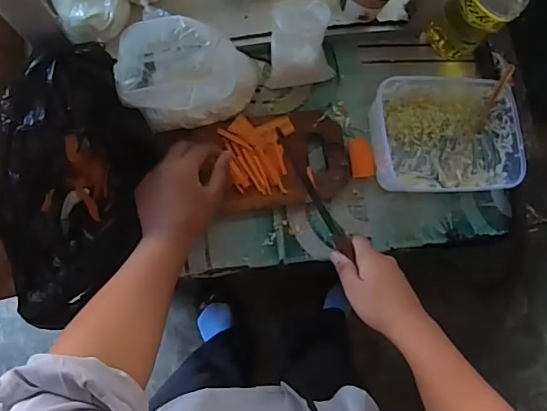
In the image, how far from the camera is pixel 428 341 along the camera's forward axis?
458mm

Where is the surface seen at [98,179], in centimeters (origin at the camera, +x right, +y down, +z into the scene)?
(-21.0, -3.3, 58.4)

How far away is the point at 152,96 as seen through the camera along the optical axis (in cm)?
52.3

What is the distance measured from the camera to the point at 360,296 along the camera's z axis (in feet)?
1.68

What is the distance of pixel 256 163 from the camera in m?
0.61

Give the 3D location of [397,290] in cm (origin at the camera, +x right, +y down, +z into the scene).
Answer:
(13.1, 8.4, 50.6)

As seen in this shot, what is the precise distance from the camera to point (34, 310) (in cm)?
50.0

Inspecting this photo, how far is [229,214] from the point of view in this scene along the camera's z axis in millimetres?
618

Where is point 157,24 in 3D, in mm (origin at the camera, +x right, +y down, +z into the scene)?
(-117, -200, 516)

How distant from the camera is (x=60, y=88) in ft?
1.49

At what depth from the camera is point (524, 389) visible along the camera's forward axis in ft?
4.73

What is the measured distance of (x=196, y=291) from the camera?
1.32 metres
